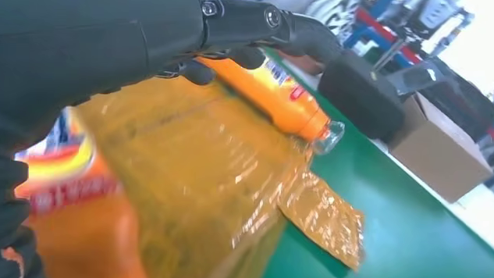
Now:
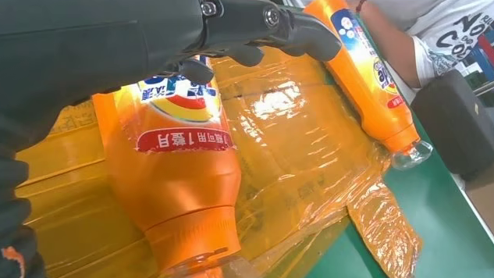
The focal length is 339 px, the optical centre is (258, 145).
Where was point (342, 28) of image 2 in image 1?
hidden
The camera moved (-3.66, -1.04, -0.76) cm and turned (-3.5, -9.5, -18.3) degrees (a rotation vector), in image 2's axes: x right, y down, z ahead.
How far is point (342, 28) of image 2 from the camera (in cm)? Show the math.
Match in image 1: hidden, so can't triangulate
Depth by eye: about 51.2 cm
